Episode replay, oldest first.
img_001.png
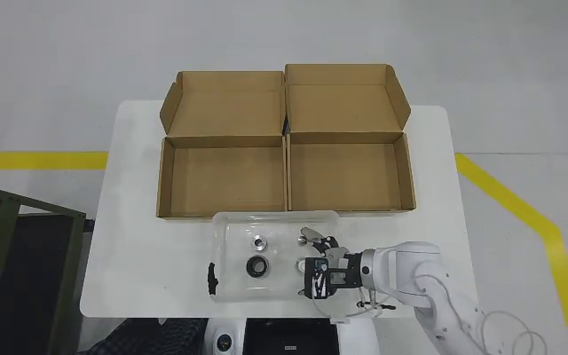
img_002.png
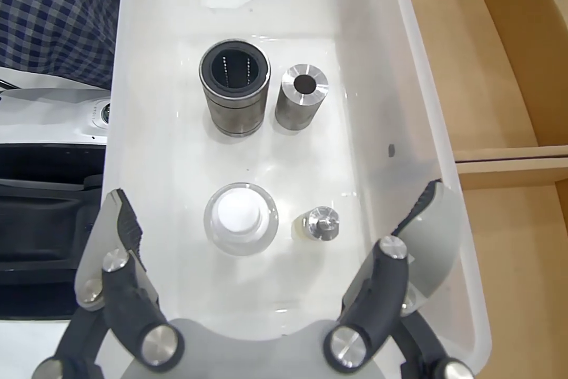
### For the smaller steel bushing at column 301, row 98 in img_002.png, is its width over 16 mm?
yes

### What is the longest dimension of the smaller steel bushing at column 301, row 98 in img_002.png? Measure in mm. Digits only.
60

